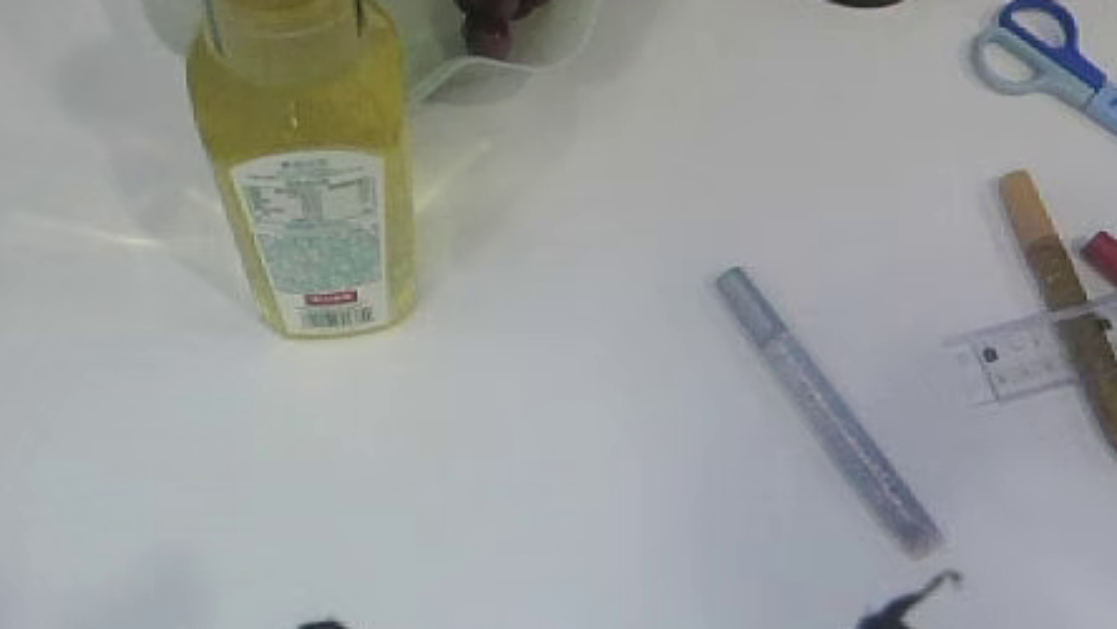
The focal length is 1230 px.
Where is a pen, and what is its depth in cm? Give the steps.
Pixel: (828, 408)
Edge pixels: (720, 275), (928, 553)
Apparent size = sqrt((928 - 720)**2 + (553 - 275)**2) = 347 px
Actual size ~ 12.9 cm
Distance from the camera = focal length * actual size / apparent size = 1230 * 12.9 / 347 = 45.7 cm
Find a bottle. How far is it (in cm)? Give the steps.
Pixel: (295, 96)
Edge pixels: (187, 84), (402, 67)
Apparent size = sqrt((402 - 187)**2 + (84 - 67)**2) = 216 px
Actual size ~ 5.9 cm
Distance from the camera = focal length * actual size / apparent size = 1230 * 5.9 / 216 = 33.6 cm
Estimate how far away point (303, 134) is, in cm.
33.9
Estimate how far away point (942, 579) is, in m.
0.450
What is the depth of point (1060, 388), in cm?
48.3
